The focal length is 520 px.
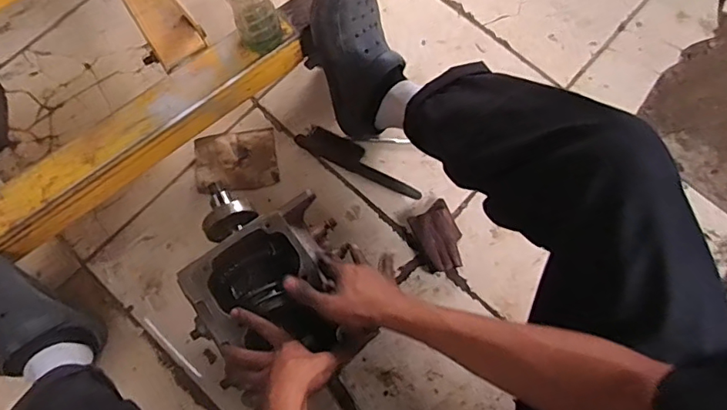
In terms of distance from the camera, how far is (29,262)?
0.852 meters

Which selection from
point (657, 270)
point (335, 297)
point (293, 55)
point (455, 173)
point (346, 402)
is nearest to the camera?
point (657, 270)

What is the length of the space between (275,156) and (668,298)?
650 mm

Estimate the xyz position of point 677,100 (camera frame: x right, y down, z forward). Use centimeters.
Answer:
(57.2, -19.0, 94.8)

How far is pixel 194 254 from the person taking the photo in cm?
87.6

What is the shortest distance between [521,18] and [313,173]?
0.502 metres

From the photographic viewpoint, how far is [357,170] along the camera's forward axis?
0.895 m

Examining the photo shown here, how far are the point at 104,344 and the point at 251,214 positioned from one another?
1.103ft

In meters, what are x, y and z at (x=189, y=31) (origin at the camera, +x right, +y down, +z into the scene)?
(-0.269, -0.268, 0.801)

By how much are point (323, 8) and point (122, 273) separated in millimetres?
535

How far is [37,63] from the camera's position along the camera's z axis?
971mm

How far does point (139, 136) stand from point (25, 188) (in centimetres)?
16.6

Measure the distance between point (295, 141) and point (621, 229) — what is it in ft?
1.908

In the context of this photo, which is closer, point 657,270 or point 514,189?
point 657,270

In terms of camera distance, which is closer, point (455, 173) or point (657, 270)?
point (657, 270)

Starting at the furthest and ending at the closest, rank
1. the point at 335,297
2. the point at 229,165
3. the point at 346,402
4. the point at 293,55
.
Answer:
the point at 229,165 > the point at 293,55 > the point at 346,402 > the point at 335,297

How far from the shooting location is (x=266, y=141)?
36.52 inches

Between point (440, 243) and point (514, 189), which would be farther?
point (440, 243)

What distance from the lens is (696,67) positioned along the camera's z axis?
96.5 cm

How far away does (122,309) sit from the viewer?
2.772ft

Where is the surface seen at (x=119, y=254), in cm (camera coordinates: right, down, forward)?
(-40.9, 8.3, 87.3)

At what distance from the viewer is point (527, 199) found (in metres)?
0.586

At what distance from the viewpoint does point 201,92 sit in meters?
0.761
